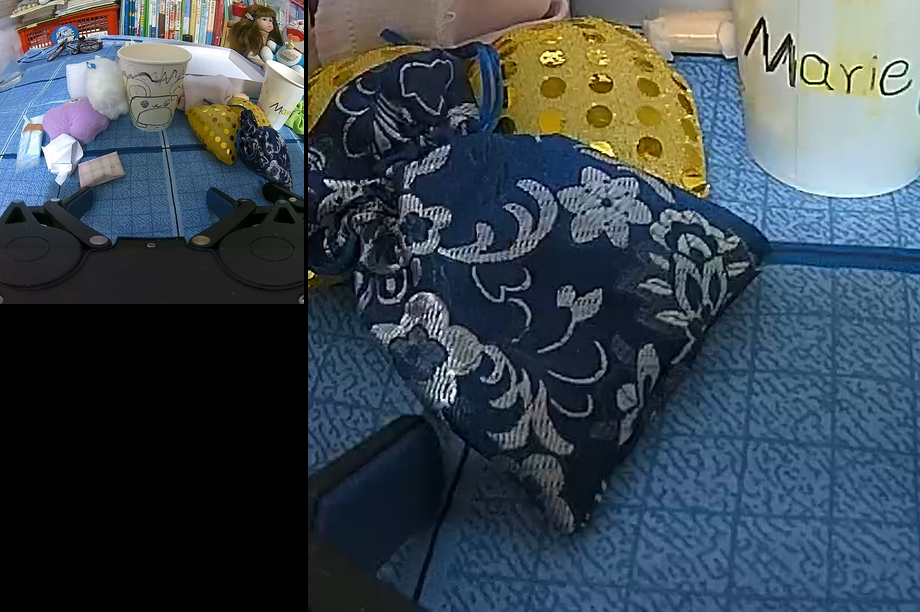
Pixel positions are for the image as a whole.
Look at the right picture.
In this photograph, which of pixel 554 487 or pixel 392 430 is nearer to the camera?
pixel 392 430

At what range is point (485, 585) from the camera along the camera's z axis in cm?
13.9

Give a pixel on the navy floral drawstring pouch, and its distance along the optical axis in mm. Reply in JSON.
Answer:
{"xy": [510, 272], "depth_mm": 154}

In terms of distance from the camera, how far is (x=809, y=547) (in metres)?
0.14

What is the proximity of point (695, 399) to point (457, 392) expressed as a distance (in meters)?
0.05

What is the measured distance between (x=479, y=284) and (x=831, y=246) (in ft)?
0.29

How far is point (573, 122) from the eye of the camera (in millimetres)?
187

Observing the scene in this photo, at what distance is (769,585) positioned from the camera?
13.5 cm

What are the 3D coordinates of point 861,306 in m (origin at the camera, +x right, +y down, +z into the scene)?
(0.055, 0.000, 0.179)

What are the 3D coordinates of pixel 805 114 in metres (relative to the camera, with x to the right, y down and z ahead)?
(0.047, -0.047, 0.195)

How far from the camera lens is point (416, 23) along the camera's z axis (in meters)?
0.22

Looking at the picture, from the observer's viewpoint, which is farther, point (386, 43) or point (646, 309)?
point (386, 43)

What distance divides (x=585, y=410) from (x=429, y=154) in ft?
0.19

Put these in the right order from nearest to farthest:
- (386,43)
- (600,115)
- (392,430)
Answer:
(392,430) → (600,115) → (386,43)

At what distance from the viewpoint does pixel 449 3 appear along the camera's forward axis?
0.21 metres

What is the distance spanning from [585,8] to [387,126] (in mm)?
128

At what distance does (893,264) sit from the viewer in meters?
0.19

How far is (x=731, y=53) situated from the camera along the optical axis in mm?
251
